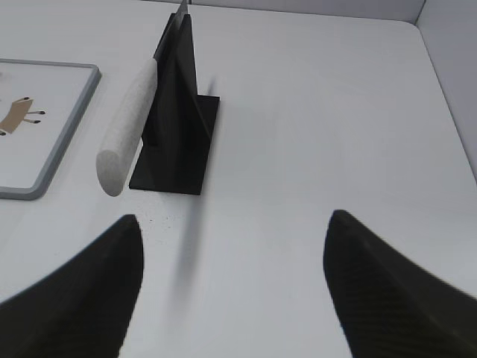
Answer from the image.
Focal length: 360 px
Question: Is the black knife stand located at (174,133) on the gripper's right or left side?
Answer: Easy: left.

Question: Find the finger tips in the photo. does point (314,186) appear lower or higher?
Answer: In the photo, point (314,186) appears higher than the finger tips.

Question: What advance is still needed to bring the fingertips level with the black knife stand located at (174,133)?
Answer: About 25.4 centimeters, forward only.

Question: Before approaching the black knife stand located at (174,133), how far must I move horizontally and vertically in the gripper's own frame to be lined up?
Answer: You'd move 5.8 centimeters to the left and 5.2 centimeters down.

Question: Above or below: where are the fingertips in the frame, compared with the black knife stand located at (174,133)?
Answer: The fingertips appear below the black knife stand located at (174,133) in the frame.

